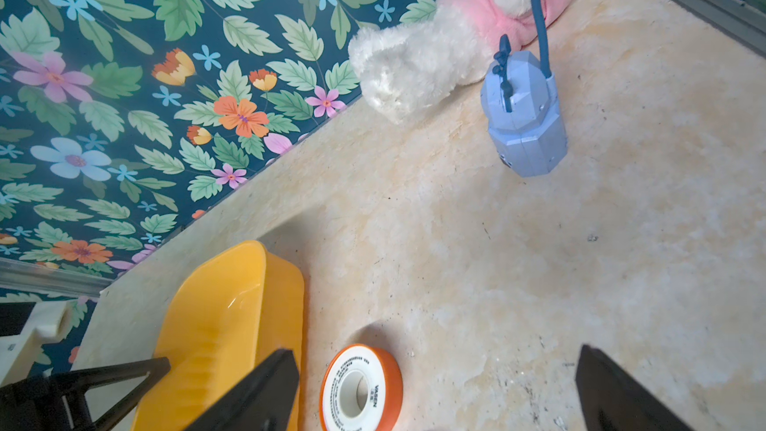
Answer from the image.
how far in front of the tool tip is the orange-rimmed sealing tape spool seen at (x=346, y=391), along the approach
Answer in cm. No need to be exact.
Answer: 10
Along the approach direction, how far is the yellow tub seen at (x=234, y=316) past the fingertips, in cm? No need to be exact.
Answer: 22
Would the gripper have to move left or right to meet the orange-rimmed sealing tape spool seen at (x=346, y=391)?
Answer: left
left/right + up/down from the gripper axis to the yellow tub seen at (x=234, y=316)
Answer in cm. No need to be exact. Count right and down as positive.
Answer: -25, 21
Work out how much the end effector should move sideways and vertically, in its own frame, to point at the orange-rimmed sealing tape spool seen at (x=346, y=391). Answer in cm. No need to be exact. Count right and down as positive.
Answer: -7, 17
